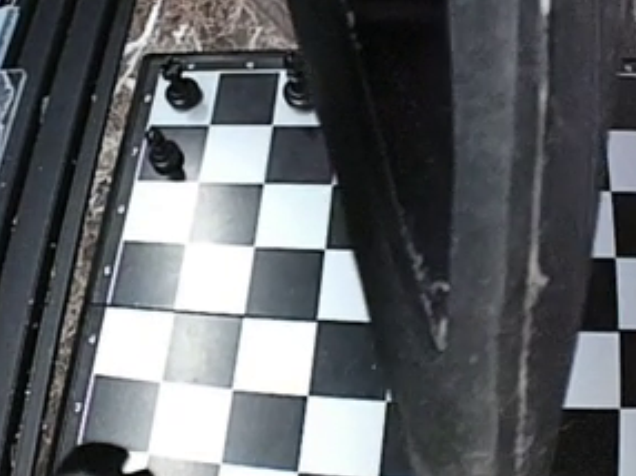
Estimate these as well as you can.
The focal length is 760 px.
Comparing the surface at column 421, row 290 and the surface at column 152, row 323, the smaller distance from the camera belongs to the surface at column 421, row 290.
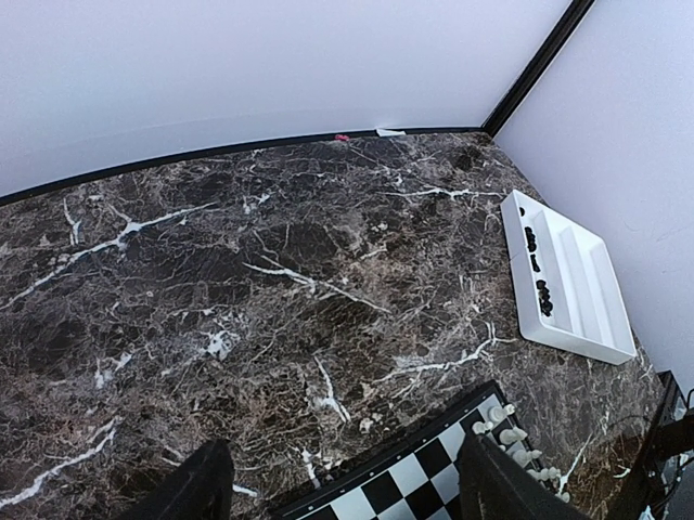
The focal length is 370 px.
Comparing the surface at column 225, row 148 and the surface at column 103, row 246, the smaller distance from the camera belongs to the surface at column 103, row 246.
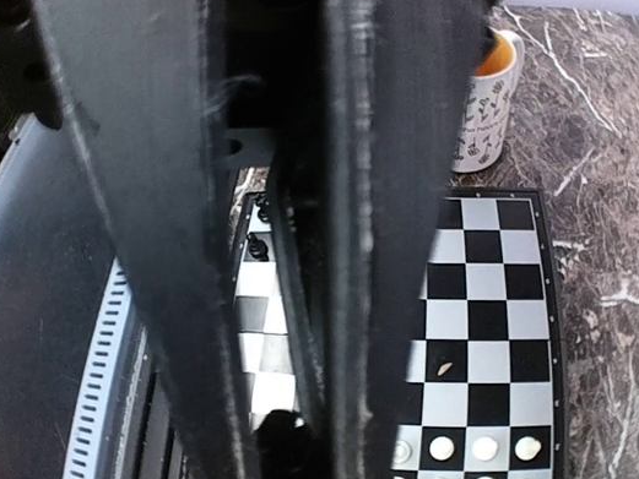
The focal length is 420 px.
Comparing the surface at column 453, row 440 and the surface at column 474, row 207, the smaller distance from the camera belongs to the surface at column 453, row 440.
